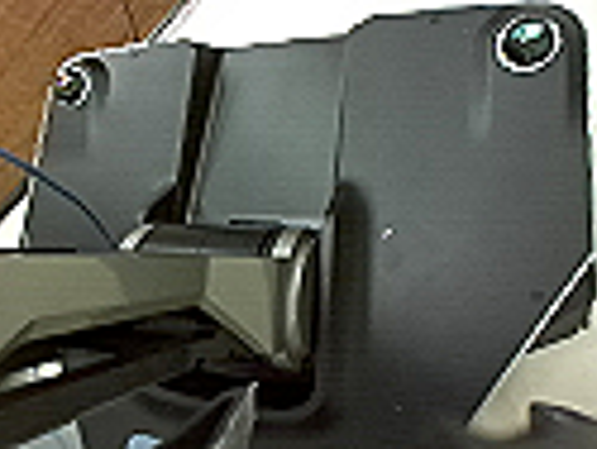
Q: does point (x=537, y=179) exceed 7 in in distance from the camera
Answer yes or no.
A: yes
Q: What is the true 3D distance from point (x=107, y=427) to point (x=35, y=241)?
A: about 10.0 in
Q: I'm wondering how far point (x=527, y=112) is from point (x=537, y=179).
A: about 2.5 in
